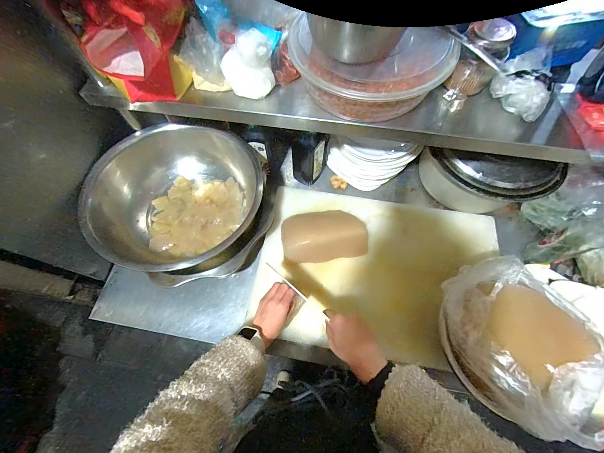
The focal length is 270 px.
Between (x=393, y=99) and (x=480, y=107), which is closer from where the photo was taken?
(x=393, y=99)

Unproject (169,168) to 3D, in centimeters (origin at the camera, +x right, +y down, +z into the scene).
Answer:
(-34.0, -15.0, 68.5)

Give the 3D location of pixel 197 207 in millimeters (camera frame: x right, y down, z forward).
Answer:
(-264, -47, 671)

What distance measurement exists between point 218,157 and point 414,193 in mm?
562

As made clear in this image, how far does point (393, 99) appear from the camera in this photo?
1.408 feet

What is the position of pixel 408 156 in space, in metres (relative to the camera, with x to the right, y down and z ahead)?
(0.259, -0.170, 0.647)

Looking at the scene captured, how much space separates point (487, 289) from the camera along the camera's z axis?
1.817ft

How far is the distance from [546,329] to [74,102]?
0.986 m

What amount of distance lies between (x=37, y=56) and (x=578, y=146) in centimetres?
89.3

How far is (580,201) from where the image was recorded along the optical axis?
589 mm

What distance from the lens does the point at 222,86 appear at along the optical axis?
0.518 metres

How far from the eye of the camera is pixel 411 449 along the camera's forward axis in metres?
0.330

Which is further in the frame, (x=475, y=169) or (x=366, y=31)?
(x=475, y=169)

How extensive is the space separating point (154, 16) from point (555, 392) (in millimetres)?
936

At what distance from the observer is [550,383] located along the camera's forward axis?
0.480 metres

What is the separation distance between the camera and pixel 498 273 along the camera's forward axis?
0.539 metres

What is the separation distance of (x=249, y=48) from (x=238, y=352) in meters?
0.505

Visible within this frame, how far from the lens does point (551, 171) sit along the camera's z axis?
581 mm

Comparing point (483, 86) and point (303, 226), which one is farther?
point (303, 226)

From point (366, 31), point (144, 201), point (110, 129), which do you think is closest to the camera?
point (366, 31)

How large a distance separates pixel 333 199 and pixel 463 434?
541mm

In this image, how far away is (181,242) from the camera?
0.631 meters

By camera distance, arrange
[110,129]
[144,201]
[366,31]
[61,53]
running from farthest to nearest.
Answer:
1. [144,201]
2. [110,129]
3. [61,53]
4. [366,31]
